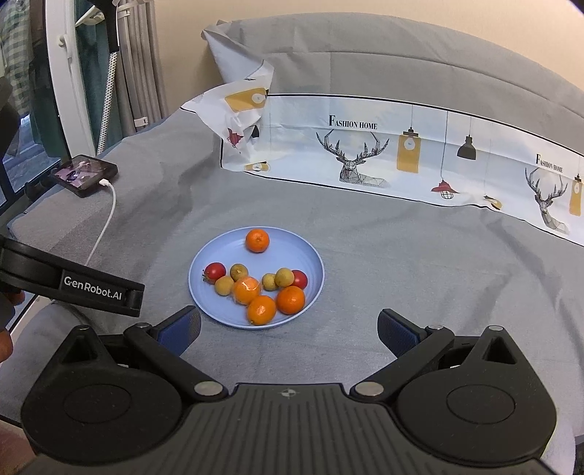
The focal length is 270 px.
Camera distance of the point at x=427, y=337?
Answer:
87 millimetres
Can you estimate how far the point at x=483, y=403 is from the point at x=427, y=337?
Answer:
44 millimetres
what is distance of the point at x=212, y=236 to the camera
Answer:
476 millimetres
how far away is the point at x=117, y=213 from the camera in this shot
Answer:
342 millimetres
camera distance: the point at x=483, y=403 less than the point at x=263, y=266? (yes/no)
Answer:
yes
between the point at x=169, y=61 and the point at x=427, y=273 which is further from camera
Answer:
the point at x=169, y=61
